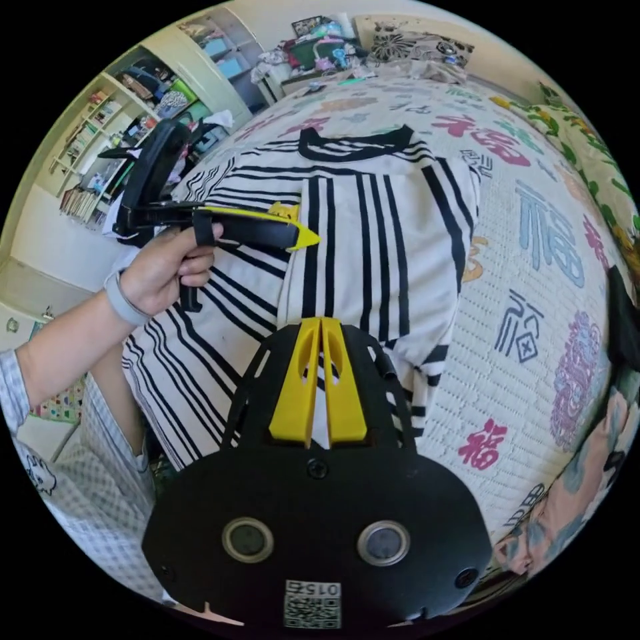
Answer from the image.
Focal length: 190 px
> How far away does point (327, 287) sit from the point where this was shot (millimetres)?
194 mm.
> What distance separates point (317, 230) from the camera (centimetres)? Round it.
21 cm.
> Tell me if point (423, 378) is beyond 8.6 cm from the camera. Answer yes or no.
Yes.
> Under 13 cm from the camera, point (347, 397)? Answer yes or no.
Yes.
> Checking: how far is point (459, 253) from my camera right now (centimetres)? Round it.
16 cm.
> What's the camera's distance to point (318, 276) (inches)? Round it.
8 in.
